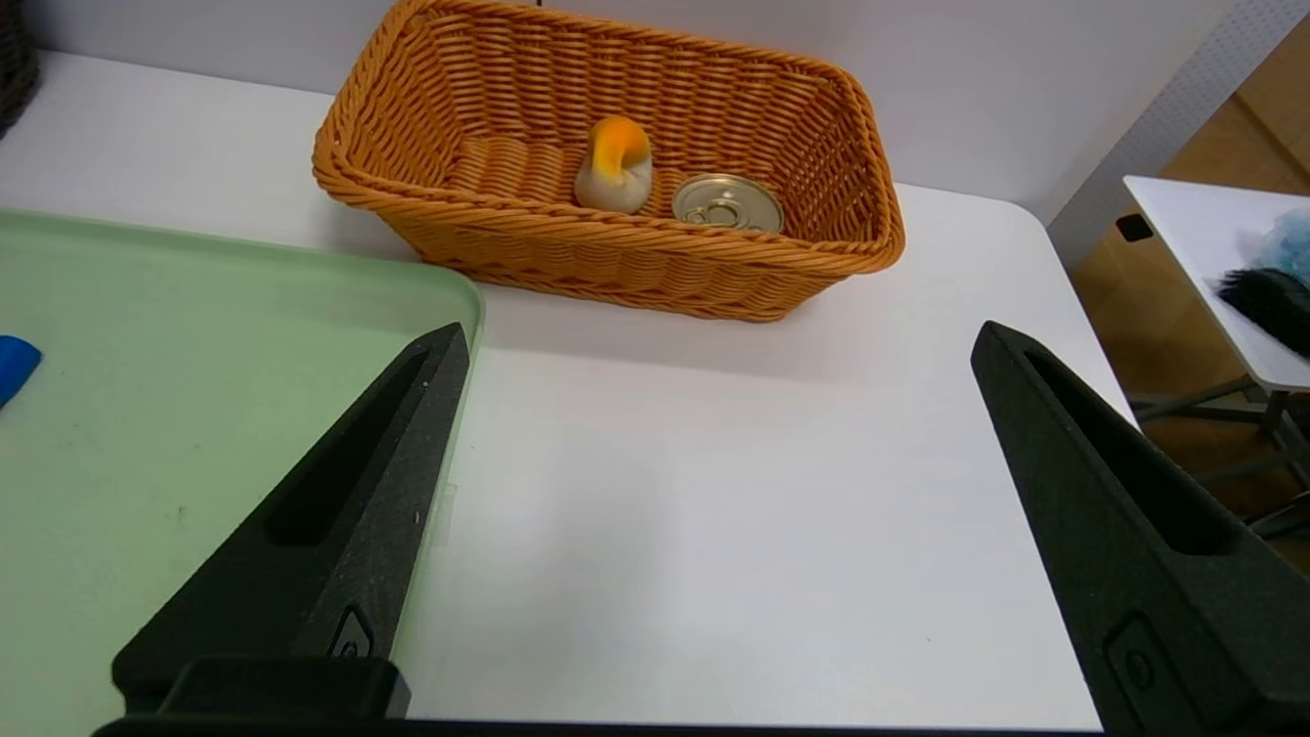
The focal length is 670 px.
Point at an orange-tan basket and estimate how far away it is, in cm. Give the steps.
Position in the image: (634, 272)
Opposite edges: (328, 110), (901, 215)
Size in pixels = √((901 − 328)² + (215 − 110)²) = 583 px
Physical size ≈ 29.6 cm
Depth = focal length × physical size / size in pixels = 670 × 29.6 / 583 = 34.0 cm
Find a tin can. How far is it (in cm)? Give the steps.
Position in the image: (728, 201)
Opposite edges: (674, 194), (781, 207)
Size in pixels = √((781 − 674)² + (207 − 194)²) = 108 px
Physical size ≈ 6.5 cm
Depth = focal length × physical size / size in pixels = 670 × 6.5 / 108 = 40.3 cm
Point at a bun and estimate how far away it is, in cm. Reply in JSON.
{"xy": [614, 164], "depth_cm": 39.8}
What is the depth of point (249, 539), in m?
0.080
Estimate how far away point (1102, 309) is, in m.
1.708
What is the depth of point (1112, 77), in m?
0.461
